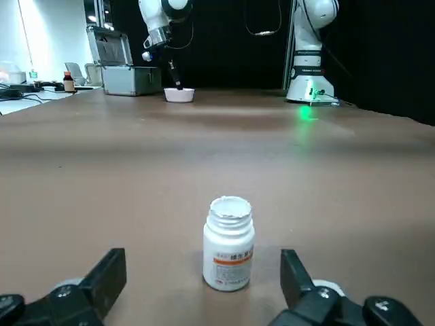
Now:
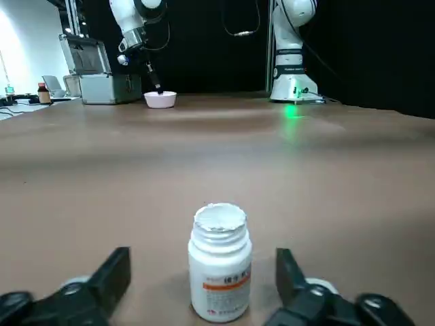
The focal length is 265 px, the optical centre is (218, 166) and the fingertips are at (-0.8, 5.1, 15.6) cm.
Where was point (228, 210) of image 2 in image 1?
[237, 202]
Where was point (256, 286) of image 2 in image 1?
[256, 267]
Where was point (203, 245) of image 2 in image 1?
[216, 228]
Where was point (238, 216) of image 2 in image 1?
[246, 207]
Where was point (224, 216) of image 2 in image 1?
[234, 206]
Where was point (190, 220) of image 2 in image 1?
[205, 209]
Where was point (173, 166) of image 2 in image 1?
[189, 161]
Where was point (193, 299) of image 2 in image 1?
[204, 270]
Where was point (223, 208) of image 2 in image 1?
[233, 200]
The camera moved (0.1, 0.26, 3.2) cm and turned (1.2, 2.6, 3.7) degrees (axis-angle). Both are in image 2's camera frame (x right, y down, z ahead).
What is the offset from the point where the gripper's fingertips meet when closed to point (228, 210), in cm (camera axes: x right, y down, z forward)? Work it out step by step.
Match in image 1: (237, 202)
Lens distortion: small
Corrected for the turn = (237, 202) rotated by (-1.2, -2.6, -3.7) degrees = (227, 207)
Disparity in y = 207 - 210 = -3 px, too small to triangulate
Estimated depth: about 14.1 cm
Right of the camera = (x - centre x) * depth / focal length = (228 - 218) * 14.1 / 265 = 0.5 cm
Down from the camera = (y - centre y) * depth / focal length = (210 - 166) * 14.1 / 265 = 2.3 cm
From the fingertips = (right, down, depth) - fingertips = (0.5, 2.3, 14.1) - (-0.8, 5.1, 15.6) = (1.3, -2.8, -1.5) cm
Between the fingers? no
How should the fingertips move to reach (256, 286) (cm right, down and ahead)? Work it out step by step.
Match in image 1: (256, 267)
Lens distortion: small
Corrected for the turn = (256, 267) rotated by (-1.2, -2.6, -3.7) degrees = (251, 270)
Disparity in y = 270 - 286 = -16 px
Pixels from centre = 270 - 166 = 104 px
Depth = (focal length * move down - pixels from centre * move ahead) / disparity = (265 * 0.26 - 104 * 3.2) / (-16) = (68.9 - 332.8) / (-16) = -263.9 / (-16) = 16.5 cm
Right of the camera = (x - centre x) * depth / focal length = (256 - 218) * 16.5 / 265 = 2.4 cm
Down from the camera = (y - centre y) * depth / focal length = (286 - 166) * 16.5 / 265 = 7.5 cm
From the fingertips = (right, down, depth) - fingertips = (2.4, 7.5, 16.5) - (-0.8, 5.1, 15.6) = (3.2, 2.4, 0.9) cm
Between the fingers? no
